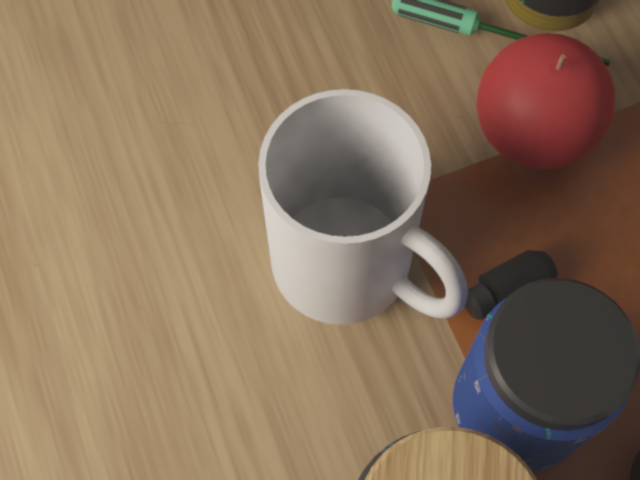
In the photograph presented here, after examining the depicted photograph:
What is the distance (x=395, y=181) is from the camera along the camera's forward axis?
1.623 ft

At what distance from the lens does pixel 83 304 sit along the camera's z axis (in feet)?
1.719

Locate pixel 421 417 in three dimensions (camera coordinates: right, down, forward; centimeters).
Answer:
(5.2, 9.1, 50.0)

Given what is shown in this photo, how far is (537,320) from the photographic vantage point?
409 mm

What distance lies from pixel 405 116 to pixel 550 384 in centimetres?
13.3

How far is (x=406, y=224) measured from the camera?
1.391 feet

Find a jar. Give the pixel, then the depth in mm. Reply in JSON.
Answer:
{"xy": [548, 370], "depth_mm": 400}

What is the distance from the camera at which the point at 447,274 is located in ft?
1.420

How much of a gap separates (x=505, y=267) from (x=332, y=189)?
0.336 ft

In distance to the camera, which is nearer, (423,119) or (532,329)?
(532,329)

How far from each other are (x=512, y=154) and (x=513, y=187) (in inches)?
1.27

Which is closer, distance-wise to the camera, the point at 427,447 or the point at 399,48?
the point at 427,447

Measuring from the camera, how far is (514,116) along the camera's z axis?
0.504 meters

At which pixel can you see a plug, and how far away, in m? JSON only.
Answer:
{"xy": [508, 281], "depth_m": 0.502}

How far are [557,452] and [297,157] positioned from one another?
0.608ft

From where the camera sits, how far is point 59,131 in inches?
22.23

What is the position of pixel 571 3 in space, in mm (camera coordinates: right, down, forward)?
(146, -137, 564)

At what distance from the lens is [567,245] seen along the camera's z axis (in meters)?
0.536

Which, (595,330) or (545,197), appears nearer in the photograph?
(595,330)
